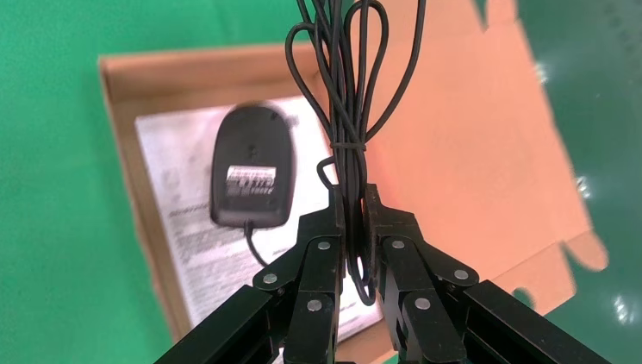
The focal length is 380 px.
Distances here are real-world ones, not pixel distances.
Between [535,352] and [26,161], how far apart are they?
0.300 m

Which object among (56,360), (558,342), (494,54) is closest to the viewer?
(558,342)

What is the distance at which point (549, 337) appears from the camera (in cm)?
7.9

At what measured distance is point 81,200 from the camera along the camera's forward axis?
0.850ft

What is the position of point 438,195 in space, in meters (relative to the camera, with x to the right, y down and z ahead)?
(0.105, 0.012, 0.333)

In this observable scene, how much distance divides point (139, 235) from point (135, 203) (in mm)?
23

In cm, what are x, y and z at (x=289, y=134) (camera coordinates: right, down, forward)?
(-2.5, -3.8, 30.9)

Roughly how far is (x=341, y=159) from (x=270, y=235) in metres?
0.182

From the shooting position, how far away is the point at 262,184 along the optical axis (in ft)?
0.959

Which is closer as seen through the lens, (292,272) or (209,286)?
(292,272)

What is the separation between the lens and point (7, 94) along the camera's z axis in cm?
25.5

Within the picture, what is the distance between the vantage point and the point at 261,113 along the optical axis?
30.4cm

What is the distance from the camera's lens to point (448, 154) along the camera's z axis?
1.122 feet

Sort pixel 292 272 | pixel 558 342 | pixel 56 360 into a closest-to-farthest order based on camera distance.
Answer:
1. pixel 558 342
2. pixel 292 272
3. pixel 56 360

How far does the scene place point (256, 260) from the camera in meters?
0.302

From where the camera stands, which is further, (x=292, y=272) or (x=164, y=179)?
(x=164, y=179)

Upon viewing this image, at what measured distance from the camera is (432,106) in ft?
1.122

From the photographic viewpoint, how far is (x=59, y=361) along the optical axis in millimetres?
230

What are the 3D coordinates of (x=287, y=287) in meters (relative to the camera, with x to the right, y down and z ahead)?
(-0.009, 0.028, 0.100)

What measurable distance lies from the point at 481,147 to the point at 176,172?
10.79 inches

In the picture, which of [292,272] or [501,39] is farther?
[501,39]

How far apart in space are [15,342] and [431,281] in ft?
0.841

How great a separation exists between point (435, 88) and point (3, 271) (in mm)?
350
